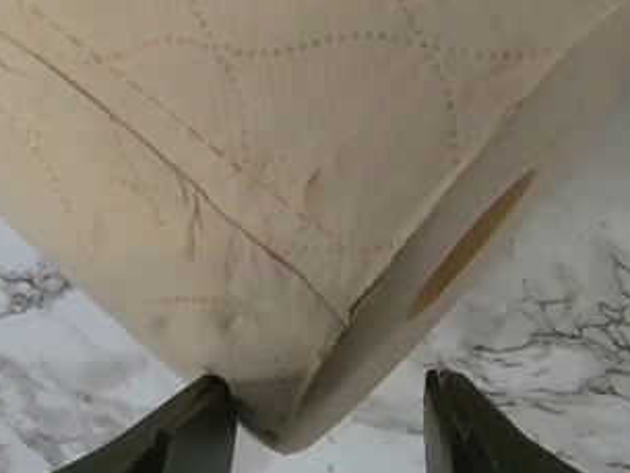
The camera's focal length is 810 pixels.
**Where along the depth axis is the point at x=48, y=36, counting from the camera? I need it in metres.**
0.123 metres.

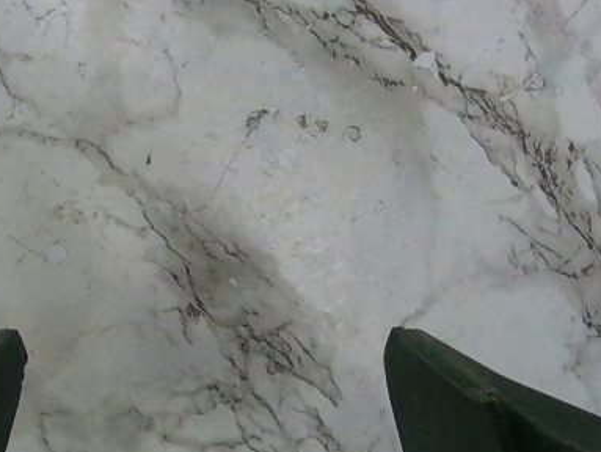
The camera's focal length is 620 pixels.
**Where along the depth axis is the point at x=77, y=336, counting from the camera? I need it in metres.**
0.212 metres.

